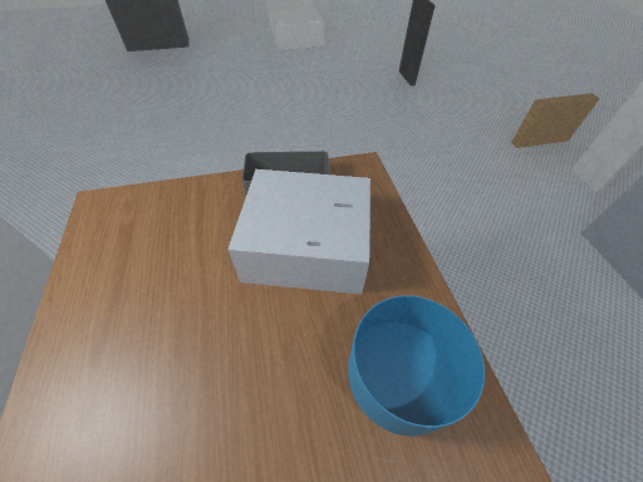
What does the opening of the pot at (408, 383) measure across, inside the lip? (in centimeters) 12.4
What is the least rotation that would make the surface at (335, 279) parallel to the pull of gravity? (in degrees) 0
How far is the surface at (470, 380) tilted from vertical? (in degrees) 0
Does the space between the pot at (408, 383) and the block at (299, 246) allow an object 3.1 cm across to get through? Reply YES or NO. YES
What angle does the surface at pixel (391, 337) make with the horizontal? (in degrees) 0
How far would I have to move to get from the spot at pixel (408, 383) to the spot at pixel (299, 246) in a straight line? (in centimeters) 20.0
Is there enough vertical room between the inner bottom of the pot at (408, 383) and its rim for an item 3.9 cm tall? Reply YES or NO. YES
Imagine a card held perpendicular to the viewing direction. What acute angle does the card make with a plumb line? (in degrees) 53
